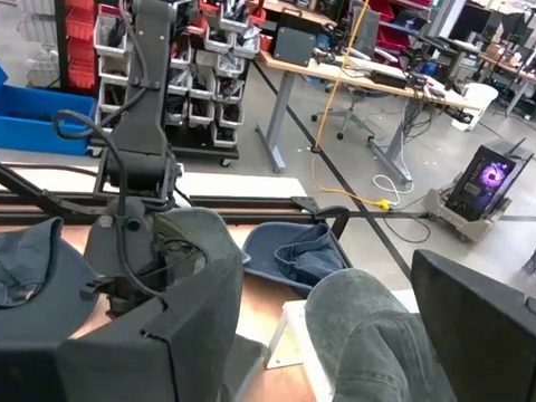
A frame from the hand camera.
When swapping the hat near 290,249 and the stitched brim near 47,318, which object travels toward the left of the frame: the stitched brim or the hat?
A) the stitched brim
B) the hat
B
Suppose something hits the stitched brim on the side next to the hat. Does the stitched brim move left or right in the image?
A) right
B) left
B
Suppose the cloth near 370,338 moved straight down the image without any sideways drift. Would it end up in the right half of the frame?
A) no
B) yes
B
With columns numbered from the left edge, is the column shift that would bring the cloth near 370,338 to the centre positive or negative?
A) negative
B) positive
A
